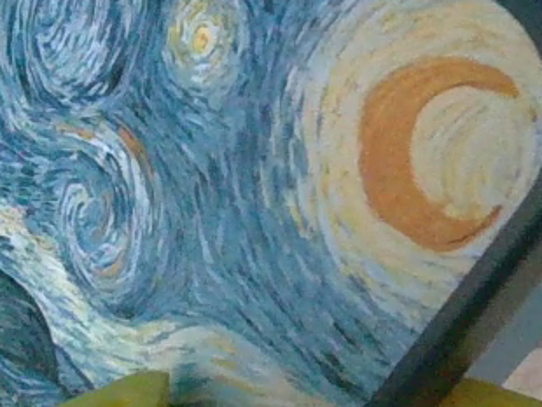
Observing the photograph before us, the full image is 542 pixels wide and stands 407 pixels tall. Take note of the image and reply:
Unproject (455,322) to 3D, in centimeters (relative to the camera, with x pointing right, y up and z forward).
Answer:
(1.8, -1.2, 6.8)

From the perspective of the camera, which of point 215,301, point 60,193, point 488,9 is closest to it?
point 488,9

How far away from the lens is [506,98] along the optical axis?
0.211ft

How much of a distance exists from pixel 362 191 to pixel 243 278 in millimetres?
20

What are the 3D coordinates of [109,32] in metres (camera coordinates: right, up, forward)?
(-0.024, 0.026, 0.103)

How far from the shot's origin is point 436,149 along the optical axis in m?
0.069

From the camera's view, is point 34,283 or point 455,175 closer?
point 455,175

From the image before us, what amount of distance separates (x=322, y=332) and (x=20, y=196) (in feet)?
0.212

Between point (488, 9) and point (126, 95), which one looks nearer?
point (488, 9)

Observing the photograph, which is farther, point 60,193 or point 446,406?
point 60,193

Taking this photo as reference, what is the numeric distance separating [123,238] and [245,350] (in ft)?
0.089

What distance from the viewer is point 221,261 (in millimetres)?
89

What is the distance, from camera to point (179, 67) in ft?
0.306

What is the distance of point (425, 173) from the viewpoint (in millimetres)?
70

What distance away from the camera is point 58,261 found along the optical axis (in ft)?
0.365

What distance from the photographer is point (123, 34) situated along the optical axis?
0.101 meters

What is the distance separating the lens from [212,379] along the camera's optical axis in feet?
0.294

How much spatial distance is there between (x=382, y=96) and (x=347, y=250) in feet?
0.057

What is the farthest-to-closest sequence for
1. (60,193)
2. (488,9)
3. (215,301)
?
(60,193) > (215,301) > (488,9)

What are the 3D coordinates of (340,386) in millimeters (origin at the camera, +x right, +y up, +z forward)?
(8, -20, 77)

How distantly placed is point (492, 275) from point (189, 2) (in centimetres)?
5.4

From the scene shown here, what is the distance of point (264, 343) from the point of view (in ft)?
0.275
